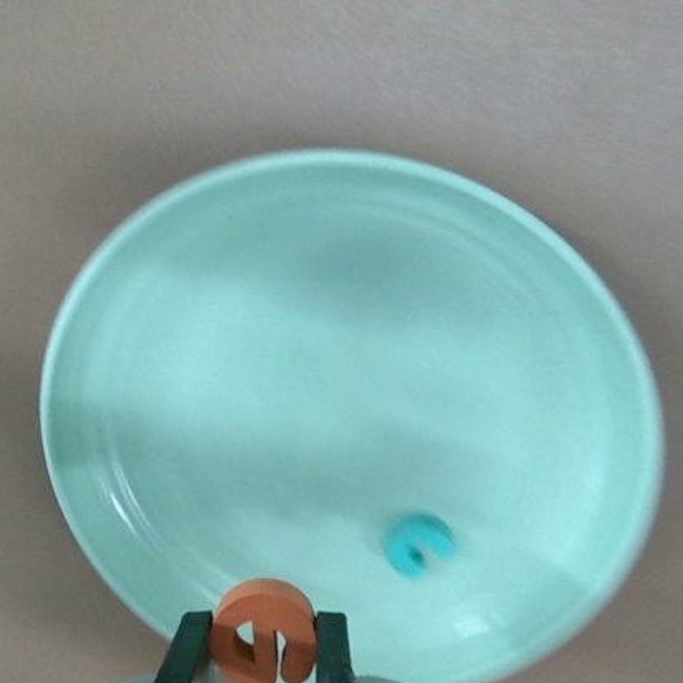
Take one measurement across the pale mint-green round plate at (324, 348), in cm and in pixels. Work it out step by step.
Physical size ≈ 19.3 cm
Opposite edges: (52, 339), (658, 488)
Apparent size = √((658 − 52)² + (488 − 339)²) = 624 px
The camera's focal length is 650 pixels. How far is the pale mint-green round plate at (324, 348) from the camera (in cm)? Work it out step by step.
Depth = focal length × physical size ÷ apparent size = 650 × 19.3 ÷ 624 = 20.1 cm
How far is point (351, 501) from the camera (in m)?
0.236
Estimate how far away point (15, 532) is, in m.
0.273
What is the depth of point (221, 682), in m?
0.290
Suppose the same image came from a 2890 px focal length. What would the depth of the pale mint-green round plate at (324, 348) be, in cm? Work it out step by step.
Depth = focal length × physical size ÷ apparent size = 2890 × 19.3 ÷ 624 = 89.4 cm
